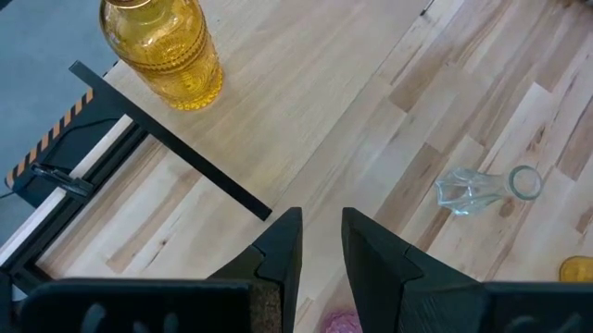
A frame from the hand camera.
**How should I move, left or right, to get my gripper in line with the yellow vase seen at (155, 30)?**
left

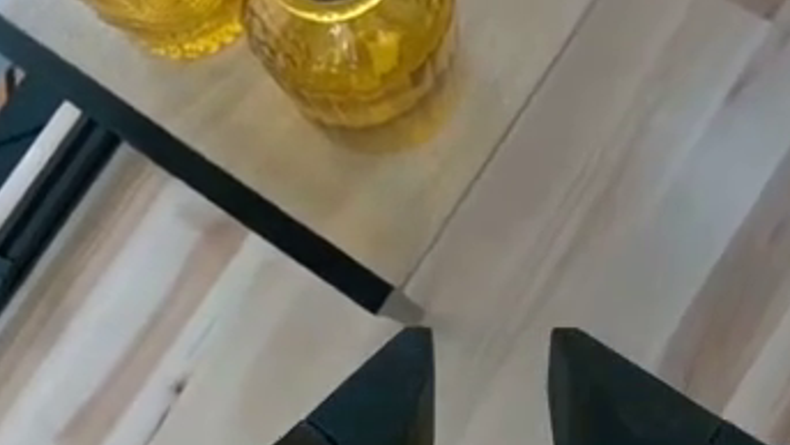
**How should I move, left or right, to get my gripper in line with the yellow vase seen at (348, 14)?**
left

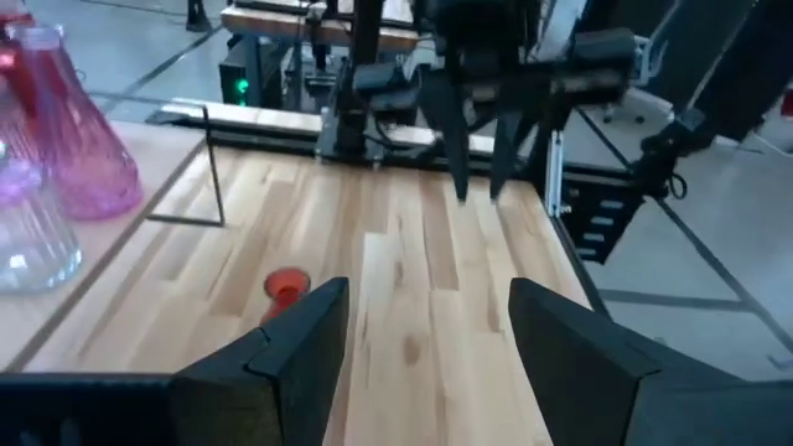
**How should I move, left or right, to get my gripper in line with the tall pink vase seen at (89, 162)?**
left

